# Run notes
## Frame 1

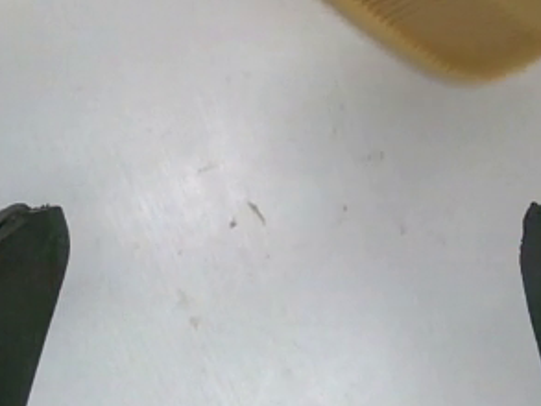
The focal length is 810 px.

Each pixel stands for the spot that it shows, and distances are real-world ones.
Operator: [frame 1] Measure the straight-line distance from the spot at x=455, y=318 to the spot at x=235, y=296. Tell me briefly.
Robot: Roughly 15.0 cm.
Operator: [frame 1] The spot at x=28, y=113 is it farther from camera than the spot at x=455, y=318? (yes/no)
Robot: no
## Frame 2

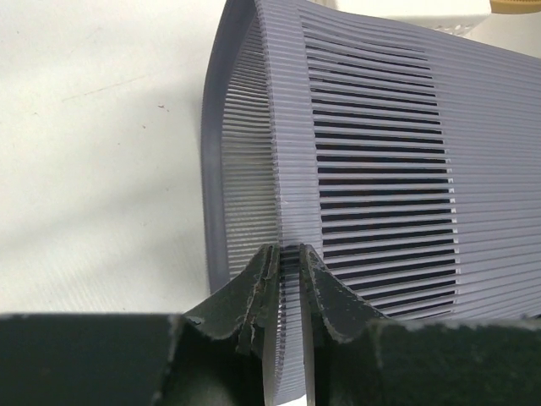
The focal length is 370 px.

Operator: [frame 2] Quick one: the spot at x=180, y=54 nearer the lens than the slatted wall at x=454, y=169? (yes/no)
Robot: no
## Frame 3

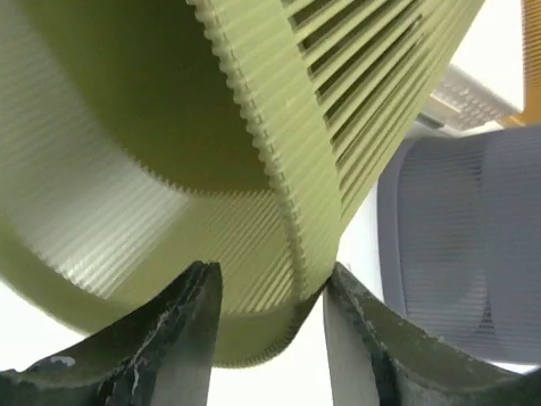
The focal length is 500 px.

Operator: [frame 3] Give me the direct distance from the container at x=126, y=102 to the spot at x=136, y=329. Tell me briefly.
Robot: Approximately 14.8 cm.
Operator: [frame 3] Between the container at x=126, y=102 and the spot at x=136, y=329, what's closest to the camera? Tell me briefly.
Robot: That would be the spot at x=136, y=329.
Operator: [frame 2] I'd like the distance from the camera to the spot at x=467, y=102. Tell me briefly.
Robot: 20.1 cm, roughly.
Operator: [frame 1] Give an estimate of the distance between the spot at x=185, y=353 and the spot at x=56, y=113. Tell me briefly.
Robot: roughly 15.5 cm
